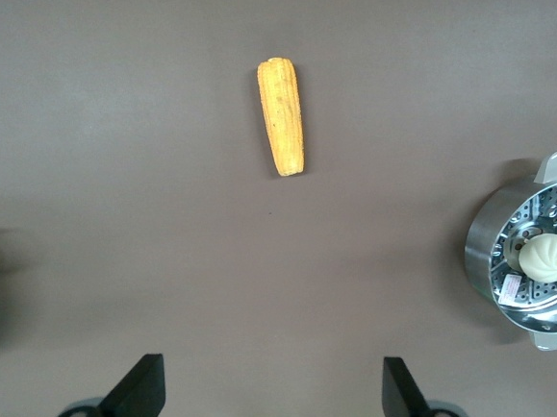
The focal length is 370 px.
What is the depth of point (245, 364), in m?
0.632
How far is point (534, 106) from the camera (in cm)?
55.7
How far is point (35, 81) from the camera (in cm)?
50.7
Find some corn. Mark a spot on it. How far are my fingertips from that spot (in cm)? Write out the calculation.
Where the fingertips would meet: at (277, 365), depth ≈ 16.4 cm
Corn: at (276, 77), depth ≈ 48.3 cm
Ahead = object depth − fingertip depth = 48.3 − 16.4 = 31.9 cm
Right of the fingertips ≈ -2.2 cm
Down from the fingertips ≈ -25.9 cm
Total distance = √(ahead² + right² + down²) = √(31.9² + (-2.2)² + (-25.9)²) = 41.1 cm
